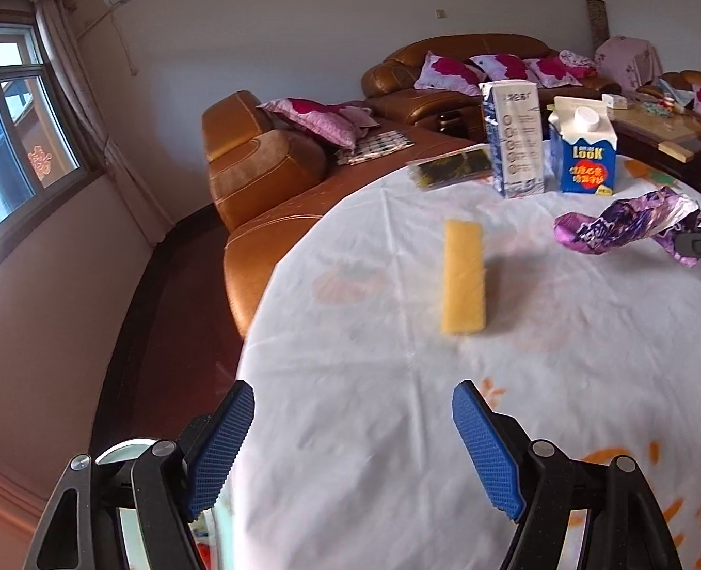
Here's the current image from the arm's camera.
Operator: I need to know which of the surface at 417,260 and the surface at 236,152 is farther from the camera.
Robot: The surface at 236,152, by depth.
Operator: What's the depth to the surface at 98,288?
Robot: I'd say 53.6 in.
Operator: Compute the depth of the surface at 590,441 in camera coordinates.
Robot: Estimated at 4.9 in.
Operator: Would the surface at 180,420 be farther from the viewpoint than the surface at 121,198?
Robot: no
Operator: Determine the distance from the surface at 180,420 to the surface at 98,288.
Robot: I get 38.1 in.
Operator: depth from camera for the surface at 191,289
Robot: That's 68.0 in.
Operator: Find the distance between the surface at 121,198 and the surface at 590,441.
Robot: Close to 103.6 in.
